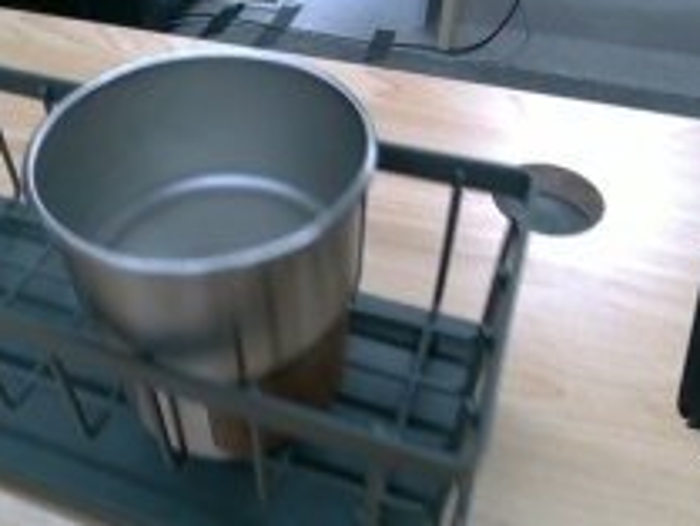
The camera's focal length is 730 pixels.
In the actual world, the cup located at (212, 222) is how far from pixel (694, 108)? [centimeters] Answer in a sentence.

The Euclidean distance from the cup located at (212, 222) to pixel (694, 108) measures 158.7 centimeters.

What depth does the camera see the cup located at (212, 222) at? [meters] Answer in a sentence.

The estimated depth of the cup located at (212, 222) from the camera is 0.203 meters.

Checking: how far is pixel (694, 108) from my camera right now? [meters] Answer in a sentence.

The camera is separated from pixel (694, 108) by 1.569 meters.

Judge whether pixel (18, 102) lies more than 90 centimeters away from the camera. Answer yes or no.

No

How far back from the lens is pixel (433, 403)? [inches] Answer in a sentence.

The distance between the lens and pixel (433, 403) is 9.0 inches.

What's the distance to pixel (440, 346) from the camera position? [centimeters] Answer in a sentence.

From the lens, pixel (440, 346) is about 23.8 centimeters away.

